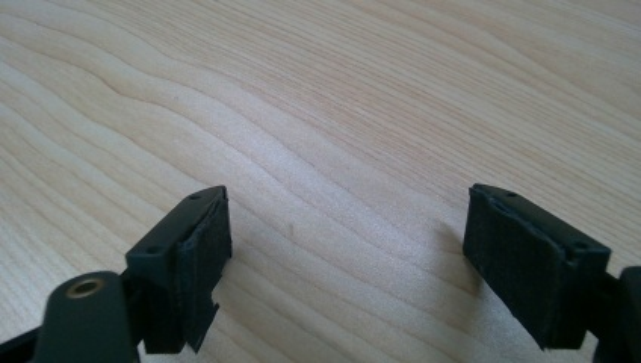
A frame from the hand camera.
- Distance of pixel (272, 46) relative to pixel (369, 292)?
A: 537 millimetres B: 322 millimetres C: 193 millimetres D: 116 millimetres
- D
- Pixel (284, 153) vs pixel (369, 292): how much deeper into the scene is the first?
A: 24 millimetres B: 2 millimetres C: 5 millimetres D: 11 millimetres
- A
- What distance is pixel (272, 46) from the camera at?
A: 102 millimetres B: 152 millimetres
- B
- Estimate the camera's range to pixel (100, 195).
A: 57 millimetres B: 113 millimetres
- B
